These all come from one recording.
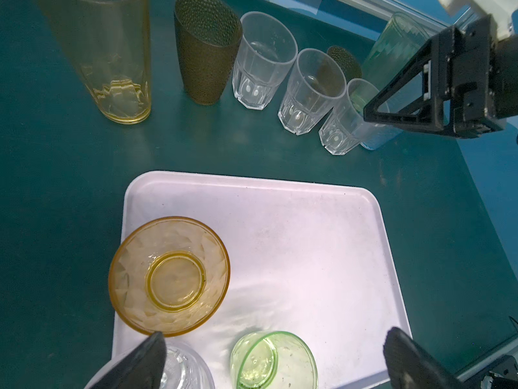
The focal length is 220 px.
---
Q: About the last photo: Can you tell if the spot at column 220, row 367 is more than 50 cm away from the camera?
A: No
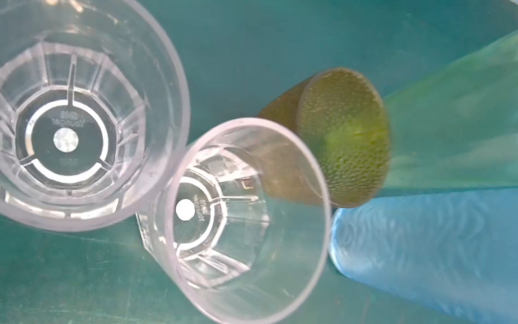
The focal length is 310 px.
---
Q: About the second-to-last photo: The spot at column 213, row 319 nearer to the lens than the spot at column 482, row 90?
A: No
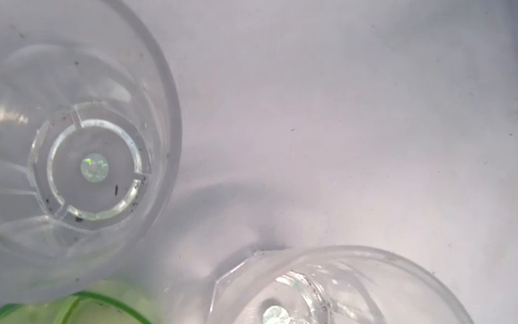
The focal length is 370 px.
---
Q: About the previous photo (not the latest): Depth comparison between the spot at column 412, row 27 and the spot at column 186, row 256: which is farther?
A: The spot at column 412, row 27
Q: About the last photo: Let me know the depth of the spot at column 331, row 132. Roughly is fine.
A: 20 cm
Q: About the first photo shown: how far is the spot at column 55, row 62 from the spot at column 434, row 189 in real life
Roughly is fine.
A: 67 cm
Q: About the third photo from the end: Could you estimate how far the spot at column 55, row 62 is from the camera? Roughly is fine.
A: 30 cm
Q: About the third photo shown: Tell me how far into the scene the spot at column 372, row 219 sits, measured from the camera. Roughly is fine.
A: 20 cm
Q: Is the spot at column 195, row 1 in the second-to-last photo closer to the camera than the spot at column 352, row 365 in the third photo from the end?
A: Yes
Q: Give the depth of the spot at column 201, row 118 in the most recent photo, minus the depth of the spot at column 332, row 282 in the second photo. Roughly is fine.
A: -9 cm
